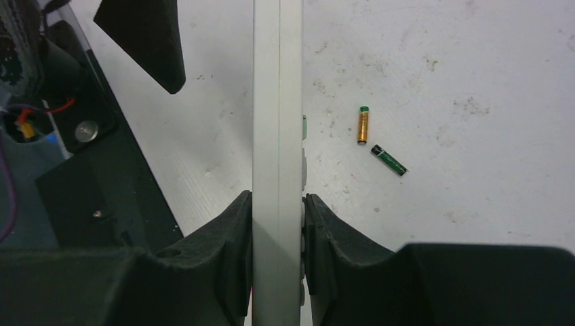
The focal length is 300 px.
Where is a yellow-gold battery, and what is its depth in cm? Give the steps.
Pixel: (364, 110)
Opposite edges: (361, 144), (364, 106)
Size in the image = √((364 − 361)² + (144 − 106)²) = 38 px
Physical size ≈ 4.4 cm
Depth = focal length × physical size / size in the image = 300 × 4.4 / 38 = 34.7 cm
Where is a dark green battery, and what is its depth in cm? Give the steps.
Pixel: (378, 152)
Opposite edges: (373, 147), (404, 173)
Size in the image = √((404 − 373)² + (173 − 147)²) = 40 px
Physical size ≈ 4.3 cm
Depth = focal length × physical size / size in the image = 300 × 4.3 / 40 = 32.2 cm
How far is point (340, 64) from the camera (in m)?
0.36
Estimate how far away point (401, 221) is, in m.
0.31
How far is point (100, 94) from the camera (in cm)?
38.0
